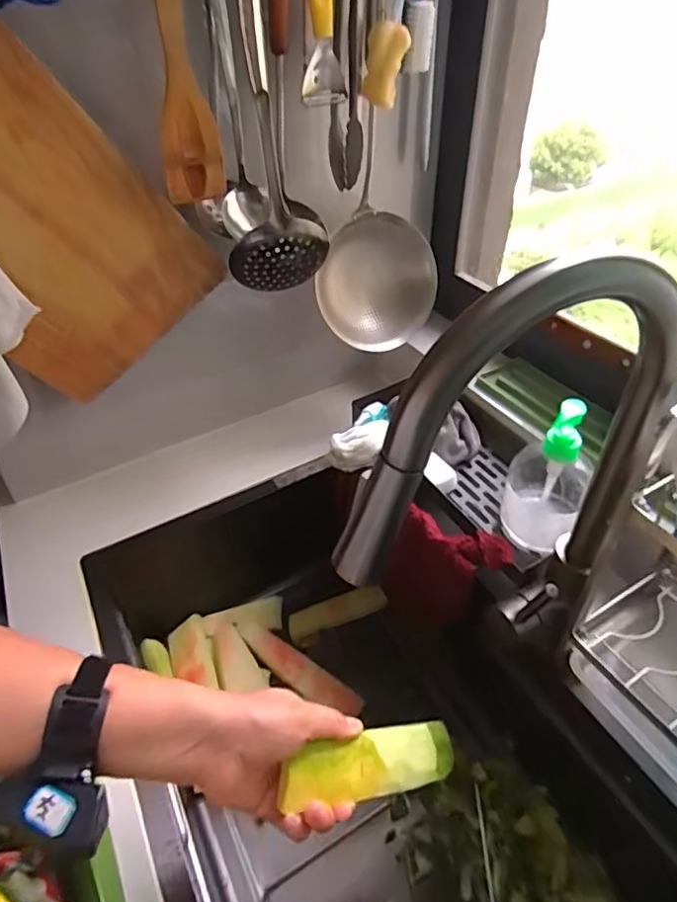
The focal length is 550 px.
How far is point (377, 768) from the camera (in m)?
0.426
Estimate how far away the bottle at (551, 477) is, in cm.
54.2
